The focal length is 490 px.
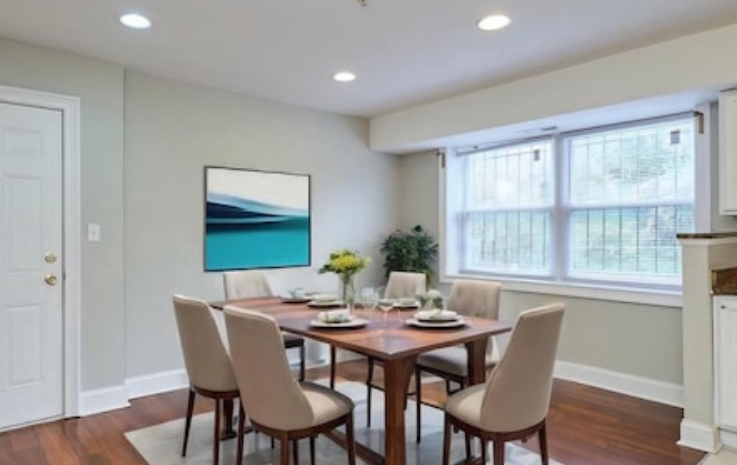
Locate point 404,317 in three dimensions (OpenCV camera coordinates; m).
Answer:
(0.19, 0.49, 2.91)

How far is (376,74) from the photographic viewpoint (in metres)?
3.79

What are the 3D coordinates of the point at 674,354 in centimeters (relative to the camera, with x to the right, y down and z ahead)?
(220, 88, 387)

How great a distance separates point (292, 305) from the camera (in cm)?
324

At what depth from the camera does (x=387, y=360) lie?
2.11m

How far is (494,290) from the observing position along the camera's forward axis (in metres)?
3.39

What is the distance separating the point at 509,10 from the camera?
2744 mm

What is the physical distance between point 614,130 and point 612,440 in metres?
2.38

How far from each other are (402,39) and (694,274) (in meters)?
2.32

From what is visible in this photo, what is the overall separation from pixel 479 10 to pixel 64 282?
315cm

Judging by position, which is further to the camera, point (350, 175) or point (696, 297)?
point (350, 175)

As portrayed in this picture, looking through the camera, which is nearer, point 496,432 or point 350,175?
point 496,432

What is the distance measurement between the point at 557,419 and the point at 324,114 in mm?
3321

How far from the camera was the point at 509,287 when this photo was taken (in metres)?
4.82

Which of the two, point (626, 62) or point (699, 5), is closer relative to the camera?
point (699, 5)

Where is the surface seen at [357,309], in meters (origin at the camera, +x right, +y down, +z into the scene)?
(-0.08, 0.47, 3.11)

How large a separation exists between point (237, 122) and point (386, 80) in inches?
53.4

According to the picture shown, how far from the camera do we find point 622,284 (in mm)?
4235

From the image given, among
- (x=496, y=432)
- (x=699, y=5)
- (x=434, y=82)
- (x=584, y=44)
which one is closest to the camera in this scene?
(x=496, y=432)

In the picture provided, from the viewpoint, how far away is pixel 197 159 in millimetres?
4005

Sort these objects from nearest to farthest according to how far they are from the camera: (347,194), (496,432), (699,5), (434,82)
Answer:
(496,432) → (699,5) → (434,82) → (347,194)

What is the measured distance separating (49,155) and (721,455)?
451 cm

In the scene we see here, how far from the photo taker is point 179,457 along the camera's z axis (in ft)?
8.99
